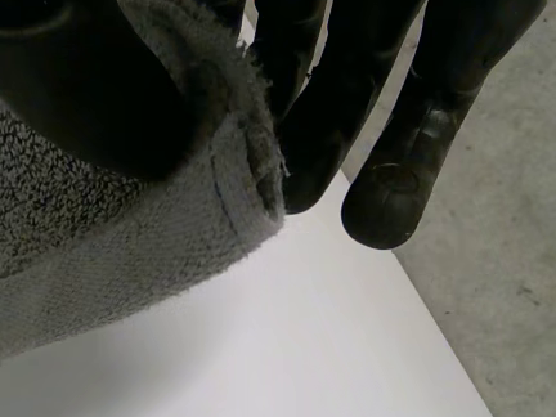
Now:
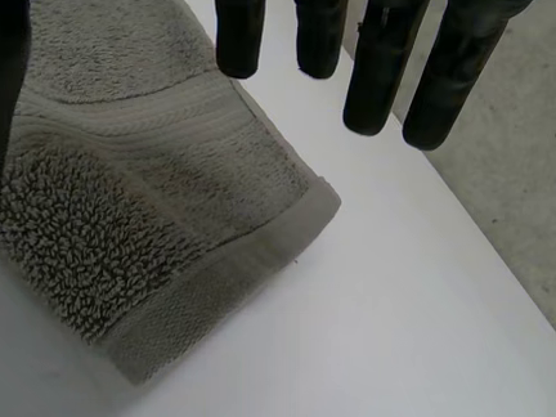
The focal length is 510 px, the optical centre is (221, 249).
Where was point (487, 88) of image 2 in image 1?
[448, 194]
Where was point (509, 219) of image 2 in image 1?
[460, 313]
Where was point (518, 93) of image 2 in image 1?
[474, 202]
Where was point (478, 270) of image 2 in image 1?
[429, 363]
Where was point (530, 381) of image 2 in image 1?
out of view
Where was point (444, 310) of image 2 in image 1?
[397, 405]
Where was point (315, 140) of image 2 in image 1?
[294, 239]
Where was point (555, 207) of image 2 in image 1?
[501, 308]
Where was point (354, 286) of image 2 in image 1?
[319, 385]
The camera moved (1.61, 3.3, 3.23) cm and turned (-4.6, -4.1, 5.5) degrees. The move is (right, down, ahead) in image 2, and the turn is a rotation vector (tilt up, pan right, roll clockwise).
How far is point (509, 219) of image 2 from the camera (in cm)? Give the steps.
Match in image 1: (460, 313)
Lens distortion: small
Without the rotation = (460, 313) rotated by (4.6, 4.1, -5.5) degrees = (508, 248)
Parallax in y = 248 - 219 = 29 px
Pixels from centre = 248 - 249 = -1 px
Depth = (focal length * move down - pixels from centre * move ahead) / parallax = (510 * 3.3 - (-1) * 3.23) / 29 = (1683 - (-3.23)) / 29 = 1686.23 / 29 = 58.1 cm
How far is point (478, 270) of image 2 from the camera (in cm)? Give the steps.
Match in image 1: (429, 363)
Lens distortion: small
Without the rotation = (429, 363) rotated by (4.6, 4.1, -5.5) degrees = (478, 301)
Parallax in y = 301 - 270 = 31 px
Pixels from centre = 301 - 249 = 52 px
Depth = (focal length * move down - pixels from centre * move ahead) / parallax = (510 * 3.3 - 52 * 3.23) / 31 = (1683 - 167.96) / 31 = 1515.04 / 31 = 48.9 cm
